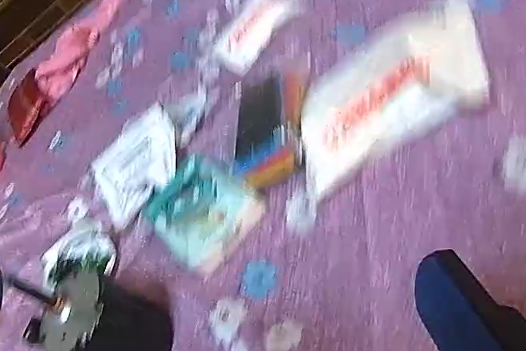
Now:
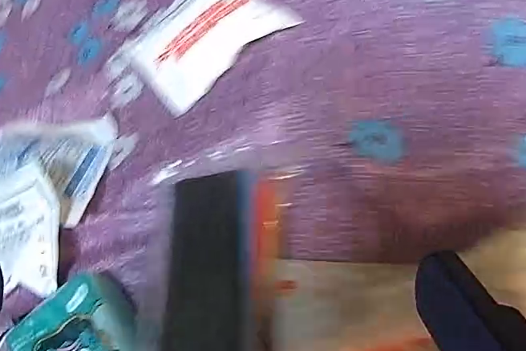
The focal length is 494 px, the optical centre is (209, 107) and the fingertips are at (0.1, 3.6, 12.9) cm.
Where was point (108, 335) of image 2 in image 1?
[209, 175]
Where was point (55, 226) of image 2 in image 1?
[173, 145]
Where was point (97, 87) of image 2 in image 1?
[192, 76]
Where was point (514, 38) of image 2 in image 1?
out of view
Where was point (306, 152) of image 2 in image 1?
[313, 53]
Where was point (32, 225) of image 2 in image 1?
[158, 148]
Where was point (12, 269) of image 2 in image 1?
[146, 178]
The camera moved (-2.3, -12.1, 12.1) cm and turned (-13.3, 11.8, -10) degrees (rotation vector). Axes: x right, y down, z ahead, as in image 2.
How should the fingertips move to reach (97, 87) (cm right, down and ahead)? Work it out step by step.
Same point in image 1: (192, 76)
Lens distortion: small
Corrected for the turn = (192, 76) rotated by (13.3, -11.8, 10) degrees = (102, -58)
Disparity in y = -58 - 87 = -145 px
Pixels from centre = -58 - 107 = -165 px
Depth = (focal length · move down - pixels from centre · move ahead) / disparity = (494 · (-12.1) - (-165) · 12.1) / (-145) = (-5977.4 - (-1996.5)) / (-145) = -3980.9 / (-145) = 27.5 cm
Right of the camera = (x - centre x) · depth / focal length = (97 - 209) · 27.5 / 494 = -6.2 cm
Down from the camera = (y - centre y) · depth / focal length = (87 - 107) · 27.5 / 494 = -1.1 cm
Offset = (right, down, depth) - fingertips = (-6.2, -1.1, 27.5) - (0.1, 3.6, 12.9) = (-6.3, -4.7, 14.6) cm
Between the fingers? no
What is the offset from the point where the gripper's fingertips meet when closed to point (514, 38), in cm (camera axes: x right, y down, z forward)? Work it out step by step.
Same point in image 1: out of view, so can't triangulate
Depth by eye ≈ 17.5 cm
Right of the camera ≈ 12.7 cm
Down from the camera ≈ -2.9 cm
Offset = (right, down, depth) - fingertips = (12.7, -2.9, 17.5) - (0.1, 3.6, 12.9) = (12.6, -6.5, 4.6) cm
Between the fingers? no
